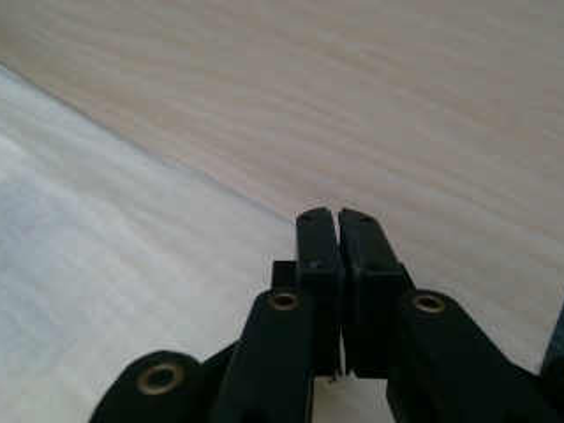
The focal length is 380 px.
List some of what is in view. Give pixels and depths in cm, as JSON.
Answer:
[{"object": "towel", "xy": [55, 247], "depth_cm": 15.6}]

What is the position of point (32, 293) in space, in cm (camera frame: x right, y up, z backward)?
(-9.4, -3.1, -14.6)

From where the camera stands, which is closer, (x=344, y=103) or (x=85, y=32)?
(x=344, y=103)

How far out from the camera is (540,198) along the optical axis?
15.6cm

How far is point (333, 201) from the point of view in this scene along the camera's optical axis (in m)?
0.161

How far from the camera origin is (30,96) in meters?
0.206

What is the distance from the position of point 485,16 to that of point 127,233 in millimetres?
236

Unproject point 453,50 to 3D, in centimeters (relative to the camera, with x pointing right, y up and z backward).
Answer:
(9.7, 9.1, -21.1)

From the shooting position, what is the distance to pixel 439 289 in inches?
5.41

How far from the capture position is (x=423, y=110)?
18.7cm

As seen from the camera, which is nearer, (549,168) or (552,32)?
(549,168)

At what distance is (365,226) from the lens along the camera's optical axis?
0.308 ft

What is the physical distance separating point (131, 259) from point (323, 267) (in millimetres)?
99

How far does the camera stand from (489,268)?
0.462 ft

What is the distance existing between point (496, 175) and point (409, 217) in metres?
0.046

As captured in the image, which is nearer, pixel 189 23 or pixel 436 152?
pixel 436 152

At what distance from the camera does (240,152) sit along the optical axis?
178mm

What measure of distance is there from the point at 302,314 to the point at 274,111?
141mm
